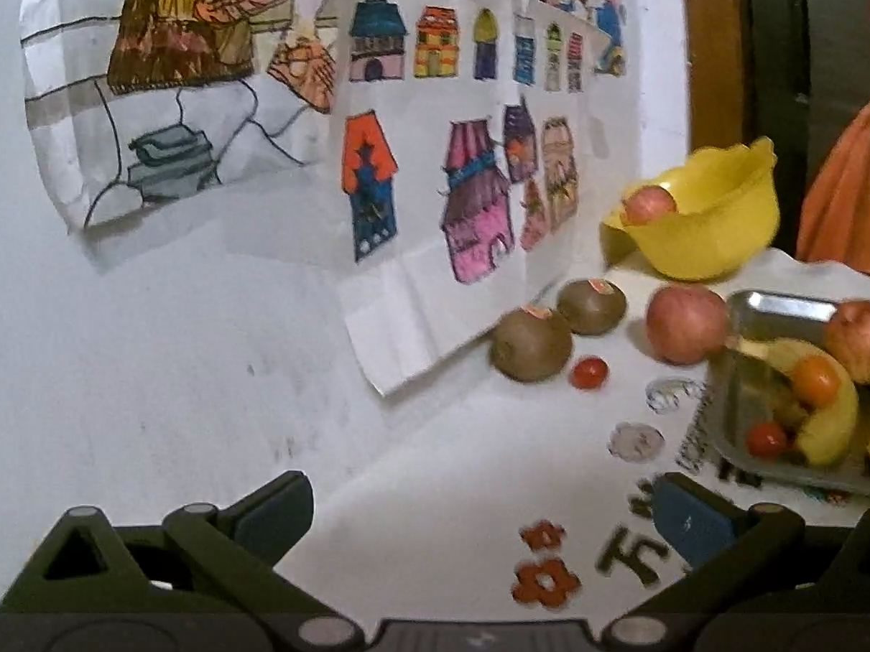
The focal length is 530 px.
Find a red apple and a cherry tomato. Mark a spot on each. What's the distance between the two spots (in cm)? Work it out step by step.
Red apple: pixel (686, 324), depth ≈ 37.8 cm
Cherry tomato: pixel (766, 437), depth ≈ 28.2 cm
Gap in the image plane ≈ 7.2 cm
Depth gap = 37.8 - 28.2 = 9.6 cm
Total distance = sqrt(gap in the image plane^2 + depth gap^2) = sqrt(7.2^2 + 9.6^2) = 12.0 cm
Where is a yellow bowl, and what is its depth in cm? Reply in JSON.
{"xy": [707, 229], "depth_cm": 48.9}
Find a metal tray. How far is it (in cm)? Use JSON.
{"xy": [766, 309], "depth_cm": 48.6}
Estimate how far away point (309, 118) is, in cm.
23.2
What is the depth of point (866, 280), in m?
0.554
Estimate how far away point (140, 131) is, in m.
0.162
